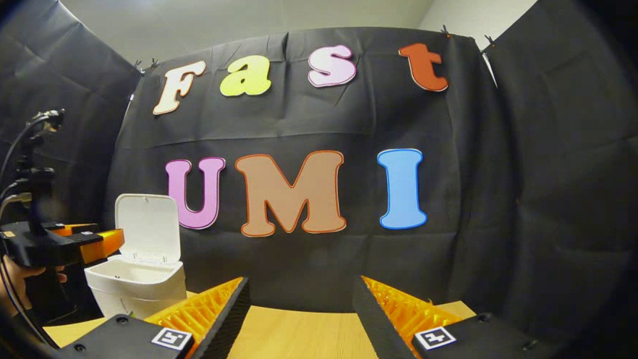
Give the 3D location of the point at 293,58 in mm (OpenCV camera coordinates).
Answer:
(-94, -582, 885)

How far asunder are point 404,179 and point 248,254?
595mm

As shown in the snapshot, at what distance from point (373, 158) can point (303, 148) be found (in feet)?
0.762

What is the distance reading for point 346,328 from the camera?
0.605 m

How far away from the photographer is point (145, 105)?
0.971m

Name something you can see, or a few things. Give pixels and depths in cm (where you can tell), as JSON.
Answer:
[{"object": "bin", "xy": [137, 284]}, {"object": "wooden table", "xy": [304, 352], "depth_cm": 46.7}]

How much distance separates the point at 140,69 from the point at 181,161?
943mm

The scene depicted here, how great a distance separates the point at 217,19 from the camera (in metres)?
1.386

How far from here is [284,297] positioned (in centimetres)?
73.3

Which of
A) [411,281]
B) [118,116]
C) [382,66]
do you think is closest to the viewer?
[411,281]

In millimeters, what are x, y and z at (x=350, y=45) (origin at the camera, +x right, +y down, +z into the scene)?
(146, -641, 855)

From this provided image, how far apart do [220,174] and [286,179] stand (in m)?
0.250

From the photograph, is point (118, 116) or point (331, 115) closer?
point (331, 115)

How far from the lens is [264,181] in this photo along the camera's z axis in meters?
0.785

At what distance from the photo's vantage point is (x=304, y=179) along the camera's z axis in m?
0.770

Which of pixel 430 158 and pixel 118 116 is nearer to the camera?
pixel 430 158

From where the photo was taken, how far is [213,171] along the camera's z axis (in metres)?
0.812

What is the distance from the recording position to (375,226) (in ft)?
2.385
